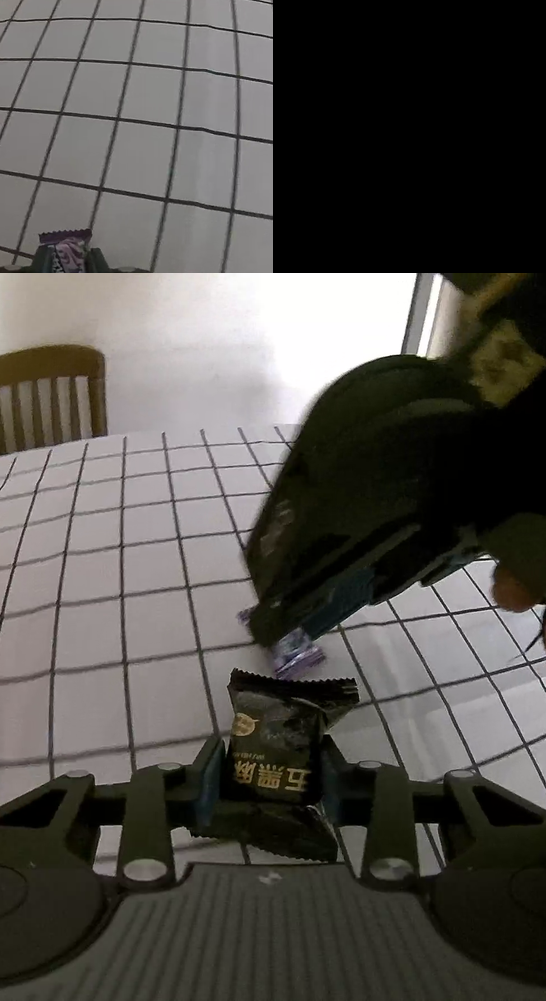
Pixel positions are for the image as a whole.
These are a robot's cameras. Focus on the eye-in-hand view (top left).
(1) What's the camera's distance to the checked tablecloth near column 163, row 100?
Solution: 207 millimeters
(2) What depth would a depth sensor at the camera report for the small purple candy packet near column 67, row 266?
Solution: 122 millimeters
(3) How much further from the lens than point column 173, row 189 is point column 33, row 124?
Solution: 27 millimeters
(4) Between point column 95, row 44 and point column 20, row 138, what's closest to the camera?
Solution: point column 20, row 138
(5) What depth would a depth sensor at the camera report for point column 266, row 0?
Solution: 253 millimeters
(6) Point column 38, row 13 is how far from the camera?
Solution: 262 millimeters
